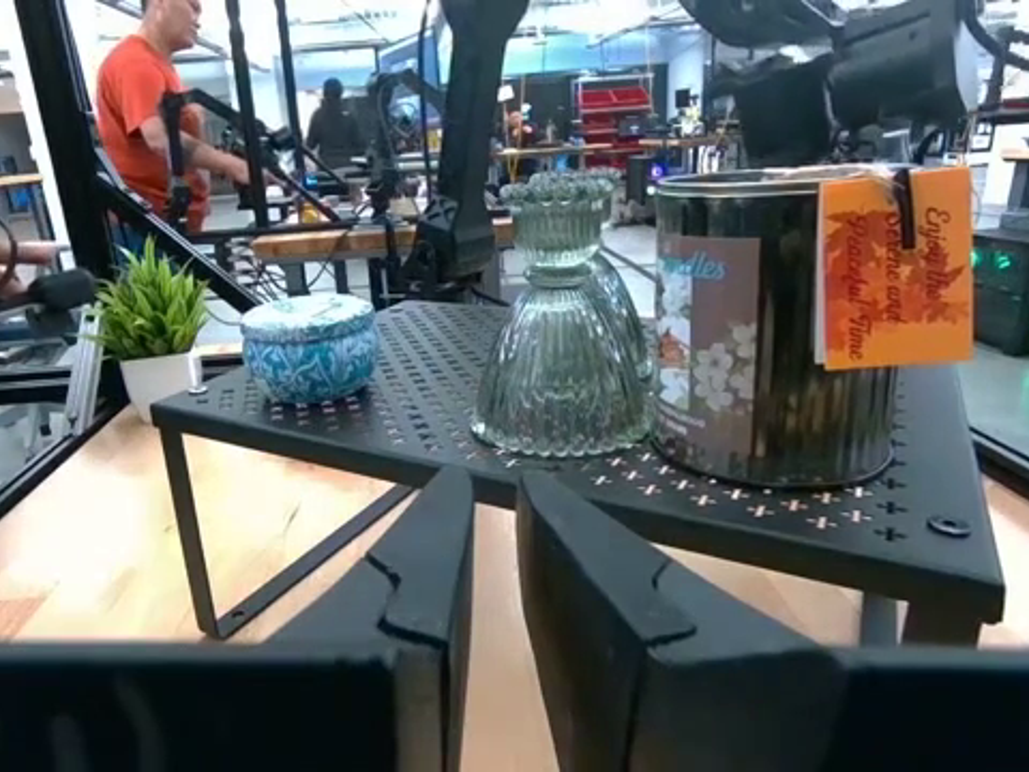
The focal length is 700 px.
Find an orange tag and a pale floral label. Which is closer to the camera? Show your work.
Orange tag: pixel (897, 290), depth ≈ 18.1 cm
Pale floral label: pixel (706, 266), depth ≈ 20.1 cm
Comparison: 18.1 < 20.1
Closer to the camera: orange tag
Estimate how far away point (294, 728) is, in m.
0.034
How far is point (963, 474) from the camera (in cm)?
21.6
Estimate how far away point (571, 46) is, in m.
3.425
